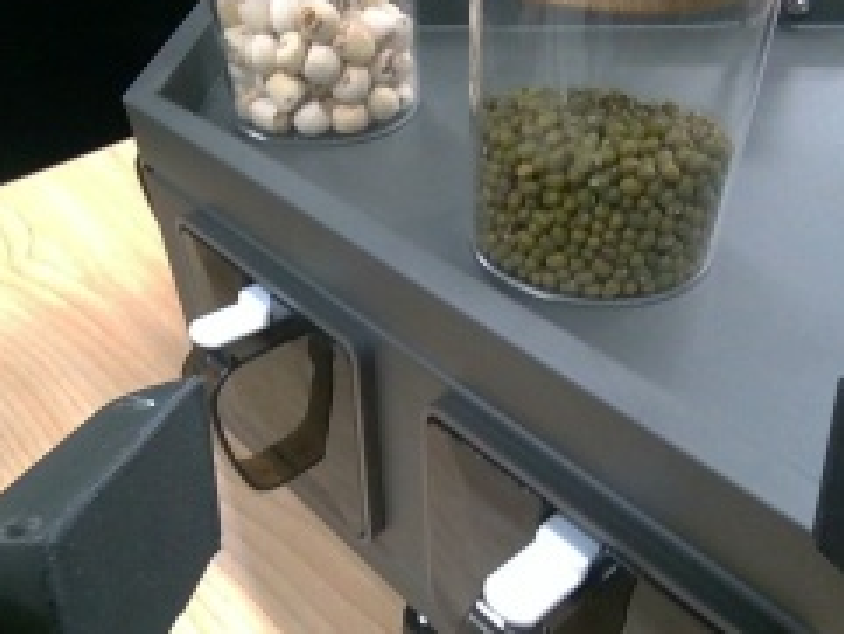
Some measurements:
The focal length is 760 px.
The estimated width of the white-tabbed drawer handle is one centimetre.
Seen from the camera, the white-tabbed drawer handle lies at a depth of fourteen centimetres.
